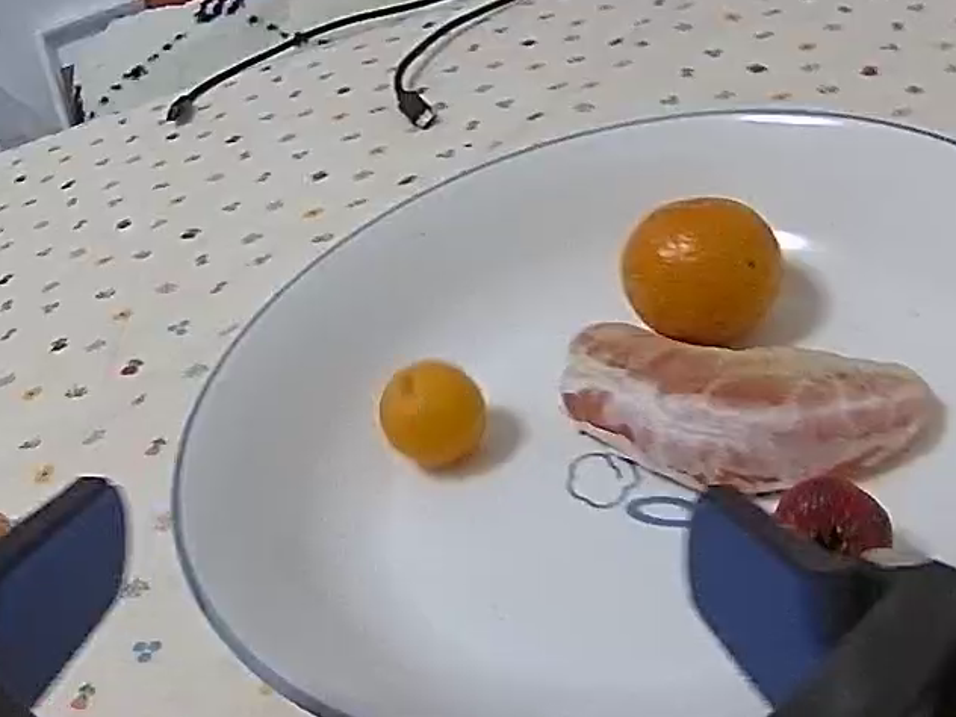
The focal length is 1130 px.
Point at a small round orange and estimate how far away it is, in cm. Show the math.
Location: (701, 262)
Opposite edges: (620, 271), (781, 271)
Span in the image = 781 − 620 = 161 px
Physical span ≈ 3.9 cm
Distance = focal length × physical span ÷ span in the image = 1130 × 3.9 ÷ 161 = 27.4 cm
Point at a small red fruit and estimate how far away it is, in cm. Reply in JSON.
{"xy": [835, 509], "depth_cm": 19.1}
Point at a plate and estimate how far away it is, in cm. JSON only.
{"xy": [499, 611], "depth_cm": 22.5}
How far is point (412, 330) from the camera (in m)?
0.30
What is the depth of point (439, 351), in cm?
29.7
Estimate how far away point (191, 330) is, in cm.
37.4
